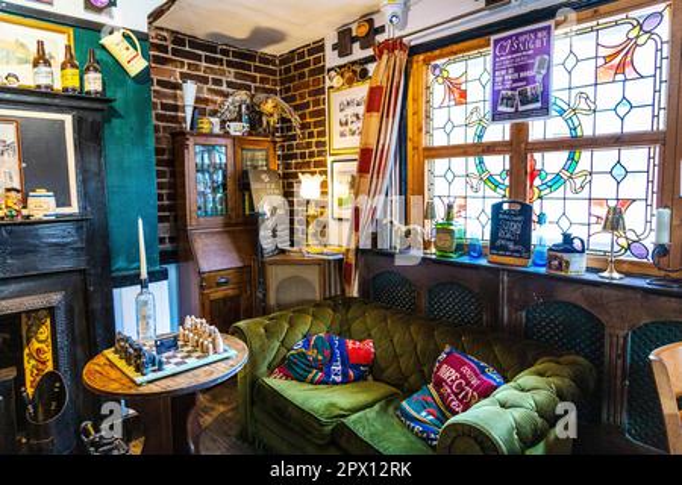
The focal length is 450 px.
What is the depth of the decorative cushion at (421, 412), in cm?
198.9
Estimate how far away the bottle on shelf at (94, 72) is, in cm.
239.6
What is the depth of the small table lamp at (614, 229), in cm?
198.4
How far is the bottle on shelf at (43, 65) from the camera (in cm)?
224.8
